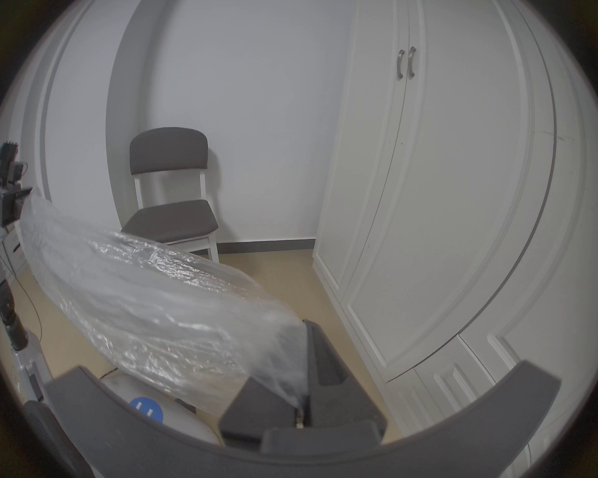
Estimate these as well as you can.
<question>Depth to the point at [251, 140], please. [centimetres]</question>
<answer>77.7 cm</answer>
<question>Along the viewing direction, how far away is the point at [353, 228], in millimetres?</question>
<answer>622 mm</answer>
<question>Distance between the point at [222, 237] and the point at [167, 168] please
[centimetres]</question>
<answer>55.6 cm</answer>
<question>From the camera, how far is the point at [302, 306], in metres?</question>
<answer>0.799 m</answer>
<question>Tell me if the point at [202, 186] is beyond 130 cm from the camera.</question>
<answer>no</answer>
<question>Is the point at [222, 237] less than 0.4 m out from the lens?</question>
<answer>no</answer>
